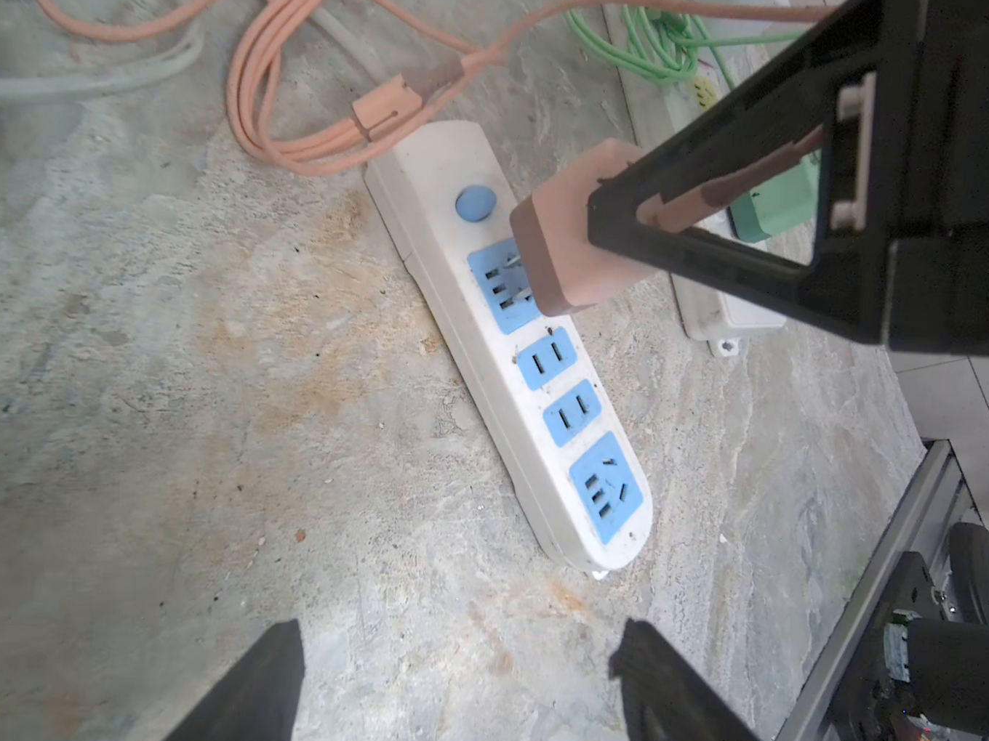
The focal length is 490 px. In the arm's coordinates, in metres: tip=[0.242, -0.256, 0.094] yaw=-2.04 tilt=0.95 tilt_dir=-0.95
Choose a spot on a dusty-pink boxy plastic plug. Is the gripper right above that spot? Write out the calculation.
Dusty-pink boxy plastic plug: at (572, 238)
Where the gripper would land: (329, 598)
Gap right in the image: about 0.058 m
Gap up in the image: about 0.112 m
Image right, in the arm's axes = (cos(yaw), sin(yaw)) = (cos(-2.04), sin(-2.04)) = (-0.452, -0.892)
Image up, in the arm's axes = (-sin(yaw), cos(yaw)) = (0.892, -0.452)
Move = gap right * image right + gap up * image up = 0.058 * (-0.452, -0.892) + 0.112 * (0.892, -0.452) = (0.074, -0.102) m
New position = tip + move = (0.242, -0.256) + (0.074, -0.102) = (0.316, -0.358) m
Distance to move = sqrt(0.074^2 + (-0.102)^2) = 0.126 m
Lined up (within 0.02 m)? 0.126 >= 0.02, so no
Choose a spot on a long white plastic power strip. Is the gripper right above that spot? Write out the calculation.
Long white plastic power strip: at (492, 384)
Where the gripper would land: (329, 598)
Gap right in the image: about 0.054 m
Gap up in the image: about 0.072 m
Image right, in the arm's axes = (cos(yaw), sin(yaw)) = (cos(-2.04), sin(-2.04)) = (-0.452, -0.892)
Image up, in the arm's axes = (-sin(yaw), cos(yaw)) = (0.892, -0.452)
Move = gap right * image right + gap up * image up = 0.054 * (-0.452, -0.892) + 0.072 * (0.892, -0.452) = (0.040, -0.081) m
New position = tip + move = (0.242, -0.256) + (0.040, -0.081) = (0.282, -0.337) m
Distance to move = sqrt(0.040^2 + (-0.081)^2) = 0.090 m
Lined up (within 0.02 m)? 0.090 >= 0.02, so no
